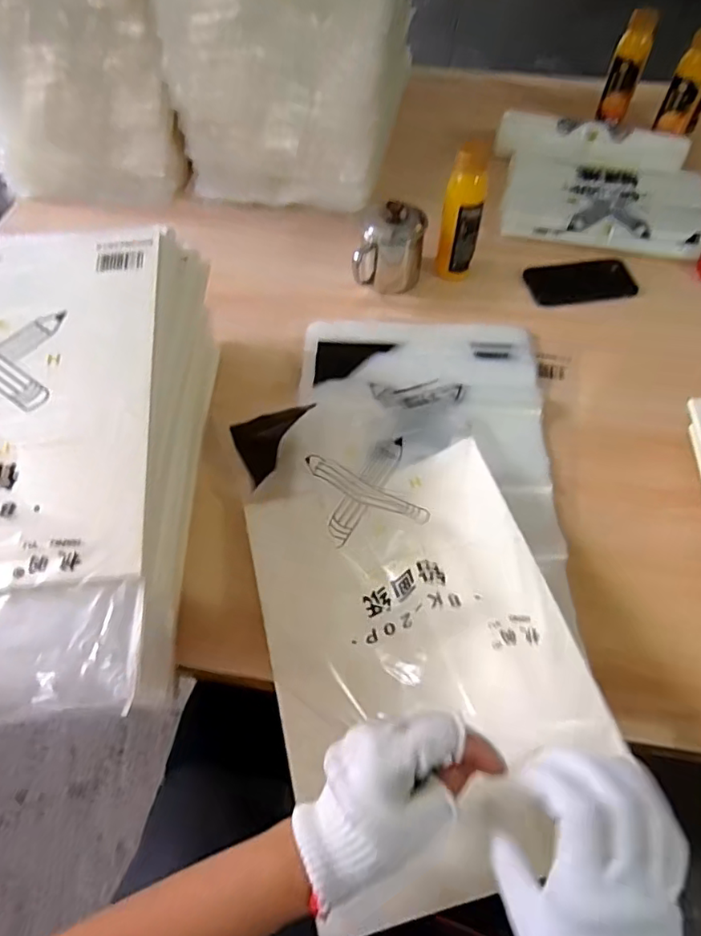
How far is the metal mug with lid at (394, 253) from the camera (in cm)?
77.7
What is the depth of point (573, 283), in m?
0.80
